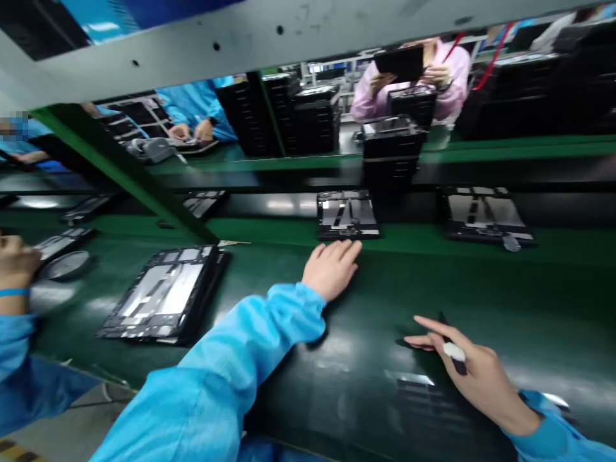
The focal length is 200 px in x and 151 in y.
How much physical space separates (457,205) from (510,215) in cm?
10.7

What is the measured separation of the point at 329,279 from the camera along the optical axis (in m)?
0.329

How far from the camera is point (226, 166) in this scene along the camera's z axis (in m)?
1.253

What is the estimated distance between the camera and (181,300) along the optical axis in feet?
1.230

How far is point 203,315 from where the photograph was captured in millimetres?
393

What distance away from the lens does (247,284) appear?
0.456m

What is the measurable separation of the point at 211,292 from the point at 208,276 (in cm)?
4.3

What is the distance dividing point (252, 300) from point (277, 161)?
95.5 cm

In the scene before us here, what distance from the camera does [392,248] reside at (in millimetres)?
455

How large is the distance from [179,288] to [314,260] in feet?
0.923

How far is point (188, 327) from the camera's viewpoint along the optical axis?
0.354 m

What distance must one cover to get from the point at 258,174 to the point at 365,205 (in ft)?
3.094

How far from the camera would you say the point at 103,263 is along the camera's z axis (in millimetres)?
574

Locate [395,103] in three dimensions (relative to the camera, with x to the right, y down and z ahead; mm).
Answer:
(340, -662, 819)

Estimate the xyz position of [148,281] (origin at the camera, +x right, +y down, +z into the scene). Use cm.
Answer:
(-34.1, 14.3, 42.2)

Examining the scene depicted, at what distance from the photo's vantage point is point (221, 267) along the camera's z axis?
0.475 metres

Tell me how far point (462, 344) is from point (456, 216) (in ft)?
1.262

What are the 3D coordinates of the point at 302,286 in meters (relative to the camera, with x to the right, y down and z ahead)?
(-0.010, 0.121, 0.334)
